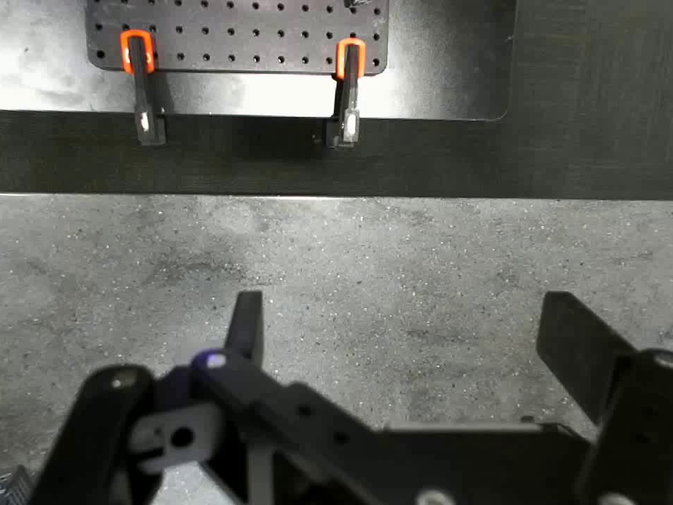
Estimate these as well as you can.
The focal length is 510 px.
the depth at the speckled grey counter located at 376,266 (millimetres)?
617 mm
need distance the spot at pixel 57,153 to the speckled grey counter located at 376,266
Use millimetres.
1067 mm
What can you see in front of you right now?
My dark gripper is open above a mottled grey surface, with a dark perforated plate held by two black and orange clamps on a metal sheet beyond it.
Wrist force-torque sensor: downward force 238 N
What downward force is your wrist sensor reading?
238 N
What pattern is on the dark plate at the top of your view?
Rows of small round holes
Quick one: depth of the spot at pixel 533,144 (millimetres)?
1560 mm
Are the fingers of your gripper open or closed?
Open, spread wide apart
